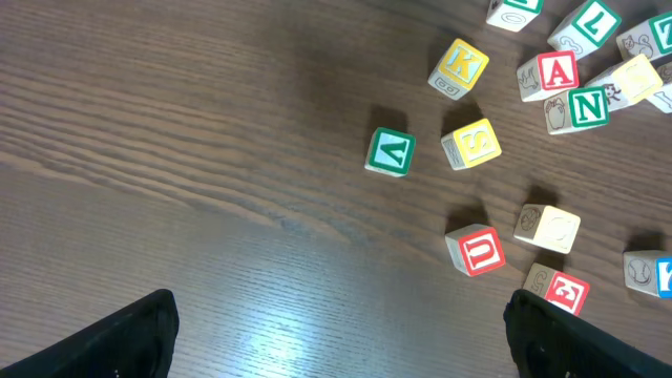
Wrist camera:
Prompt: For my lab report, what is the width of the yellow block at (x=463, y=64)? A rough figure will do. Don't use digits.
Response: thirty millimetres

